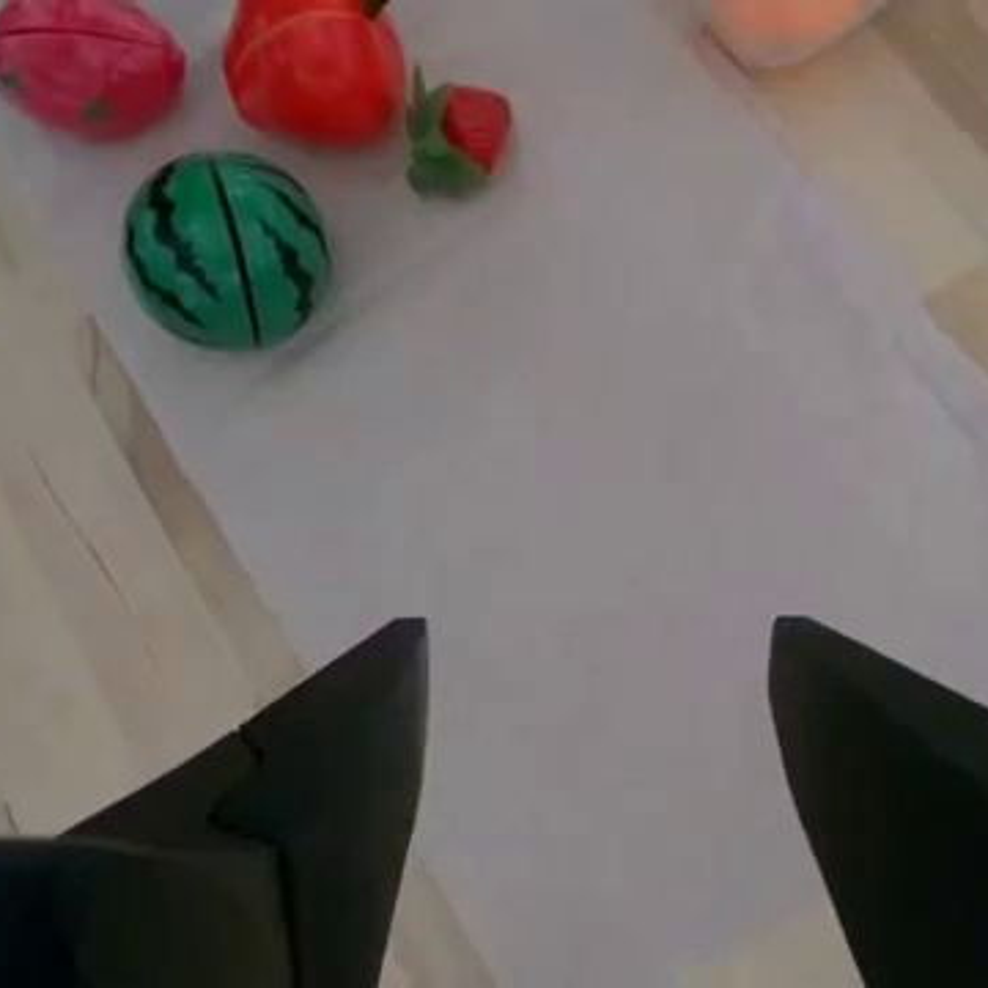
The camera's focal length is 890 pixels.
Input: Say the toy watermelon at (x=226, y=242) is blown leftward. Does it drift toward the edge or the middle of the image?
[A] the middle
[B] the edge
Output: [B] the edge
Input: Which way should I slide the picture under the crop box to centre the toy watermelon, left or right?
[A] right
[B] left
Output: [A] right
